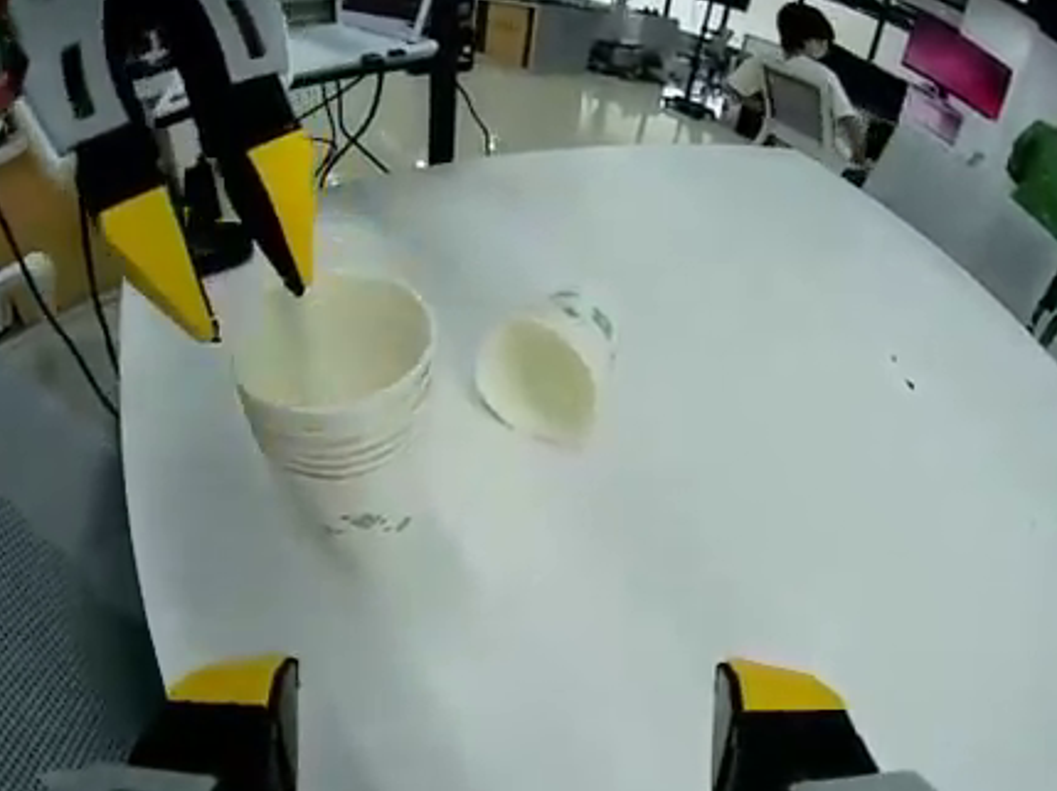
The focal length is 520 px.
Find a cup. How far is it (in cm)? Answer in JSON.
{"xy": [545, 361], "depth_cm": 28.0}
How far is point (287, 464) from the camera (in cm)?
17.4
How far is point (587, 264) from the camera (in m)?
0.432
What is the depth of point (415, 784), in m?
0.171
